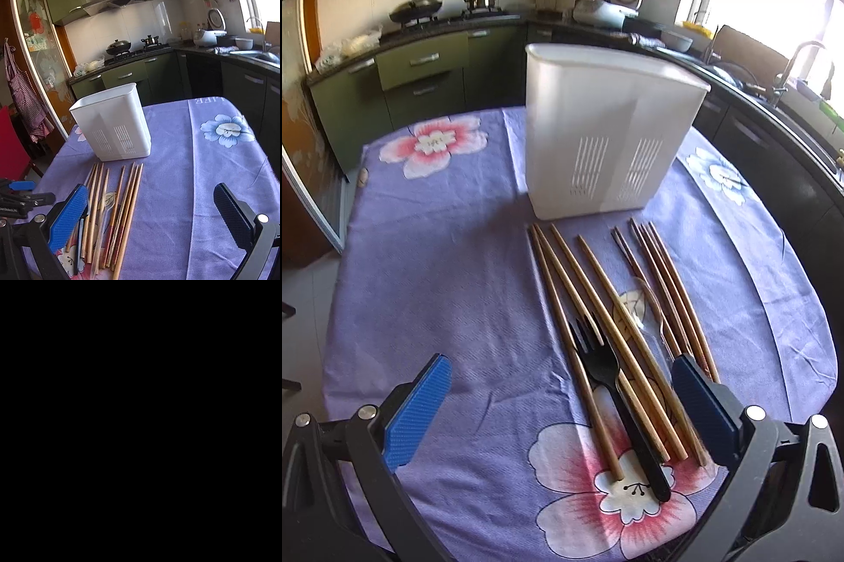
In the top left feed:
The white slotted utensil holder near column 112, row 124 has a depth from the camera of 1 foot.
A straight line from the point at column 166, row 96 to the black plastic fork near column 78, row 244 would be 6 feet long.
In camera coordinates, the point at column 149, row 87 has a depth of 6 feet.
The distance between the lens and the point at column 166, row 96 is 6 feet.
